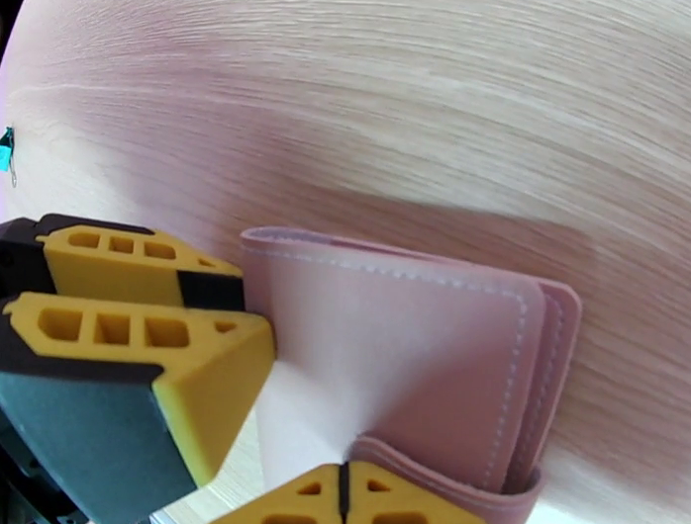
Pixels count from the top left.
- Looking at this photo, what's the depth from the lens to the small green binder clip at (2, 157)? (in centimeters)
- 29.7 centimeters
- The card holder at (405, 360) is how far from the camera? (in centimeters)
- 7.9 centimeters
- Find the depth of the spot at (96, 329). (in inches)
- 2.8 inches
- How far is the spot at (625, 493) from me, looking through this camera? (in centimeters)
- 6.9 centimeters
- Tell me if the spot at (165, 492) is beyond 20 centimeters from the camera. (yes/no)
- no
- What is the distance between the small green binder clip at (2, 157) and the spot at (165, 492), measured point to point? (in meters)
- 0.413 meters
